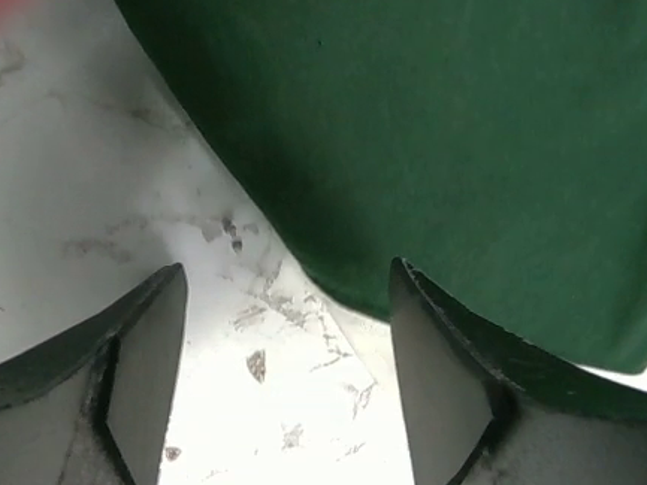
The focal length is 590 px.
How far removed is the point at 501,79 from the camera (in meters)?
0.196

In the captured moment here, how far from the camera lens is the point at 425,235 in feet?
0.625

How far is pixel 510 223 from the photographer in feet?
0.698

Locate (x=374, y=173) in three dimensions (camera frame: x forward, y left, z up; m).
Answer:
(0.172, -0.015, 0.020)

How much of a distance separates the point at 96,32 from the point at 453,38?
0.106m

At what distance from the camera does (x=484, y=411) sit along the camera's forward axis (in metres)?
0.078

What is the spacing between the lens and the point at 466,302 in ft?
0.693

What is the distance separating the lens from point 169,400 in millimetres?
130

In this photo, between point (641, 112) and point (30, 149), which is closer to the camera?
point (30, 149)

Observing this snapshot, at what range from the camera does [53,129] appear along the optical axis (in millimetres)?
125

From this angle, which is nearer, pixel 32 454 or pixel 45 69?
pixel 32 454

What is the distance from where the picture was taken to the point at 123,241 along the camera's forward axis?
14.1 cm

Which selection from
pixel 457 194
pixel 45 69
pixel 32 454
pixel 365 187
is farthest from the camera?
pixel 457 194

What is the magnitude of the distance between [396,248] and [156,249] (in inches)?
2.96

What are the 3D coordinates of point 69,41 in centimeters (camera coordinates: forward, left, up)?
(12.3, 5.6, 4.4)

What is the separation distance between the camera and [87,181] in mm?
133

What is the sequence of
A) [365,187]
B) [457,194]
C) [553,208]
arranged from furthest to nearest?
[553,208] > [457,194] > [365,187]

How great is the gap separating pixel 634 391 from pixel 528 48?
15.3cm

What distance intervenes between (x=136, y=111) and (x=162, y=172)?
0.016 metres

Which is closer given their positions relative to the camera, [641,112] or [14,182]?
[14,182]

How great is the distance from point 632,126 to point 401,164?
4.66 inches

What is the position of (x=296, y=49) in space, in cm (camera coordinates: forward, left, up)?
(14.8, 0.7, 5.0)

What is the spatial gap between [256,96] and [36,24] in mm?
53
